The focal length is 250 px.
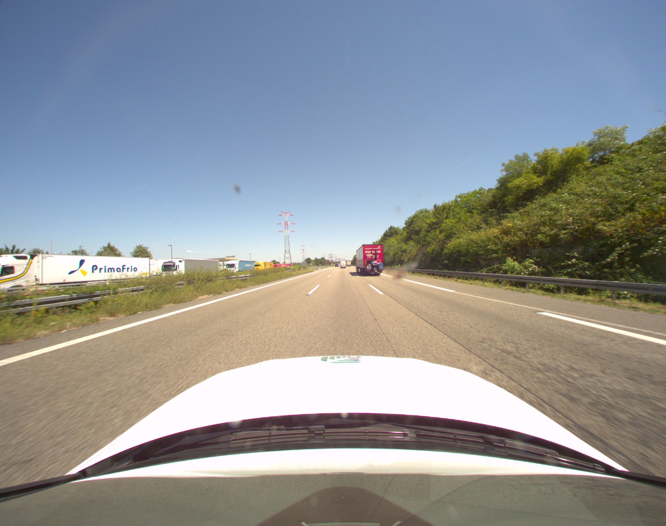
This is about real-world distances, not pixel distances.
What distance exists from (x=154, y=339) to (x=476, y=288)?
48.8 feet

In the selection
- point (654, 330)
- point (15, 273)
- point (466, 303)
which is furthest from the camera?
point (15, 273)

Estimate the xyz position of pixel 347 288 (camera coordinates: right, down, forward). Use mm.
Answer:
(616, 1670, 15902)

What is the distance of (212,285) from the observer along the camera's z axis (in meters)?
14.0

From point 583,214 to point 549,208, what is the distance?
7.99 ft

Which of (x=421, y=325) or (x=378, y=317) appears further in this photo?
(x=378, y=317)

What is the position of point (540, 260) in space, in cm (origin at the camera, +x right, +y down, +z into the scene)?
(1243, -4, 1522)

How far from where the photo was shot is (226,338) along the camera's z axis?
524cm

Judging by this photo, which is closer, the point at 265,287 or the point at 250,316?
the point at 250,316

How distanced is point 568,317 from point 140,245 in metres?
69.2

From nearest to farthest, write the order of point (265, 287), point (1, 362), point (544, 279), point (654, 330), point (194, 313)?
1. point (1, 362)
2. point (654, 330)
3. point (194, 313)
4. point (544, 279)
5. point (265, 287)

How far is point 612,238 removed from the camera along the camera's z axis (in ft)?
38.1

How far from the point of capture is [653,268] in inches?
388

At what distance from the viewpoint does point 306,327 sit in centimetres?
603

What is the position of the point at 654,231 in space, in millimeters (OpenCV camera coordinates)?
(12847, -1207, 10102)

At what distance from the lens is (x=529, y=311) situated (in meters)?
7.55

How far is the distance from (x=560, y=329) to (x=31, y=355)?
405 inches

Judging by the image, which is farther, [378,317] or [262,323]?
[378,317]

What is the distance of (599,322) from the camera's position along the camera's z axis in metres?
5.97

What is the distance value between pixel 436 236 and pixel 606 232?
933 inches

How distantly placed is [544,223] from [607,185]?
3.44 m

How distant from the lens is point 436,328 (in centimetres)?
567

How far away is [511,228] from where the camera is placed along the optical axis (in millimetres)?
19893
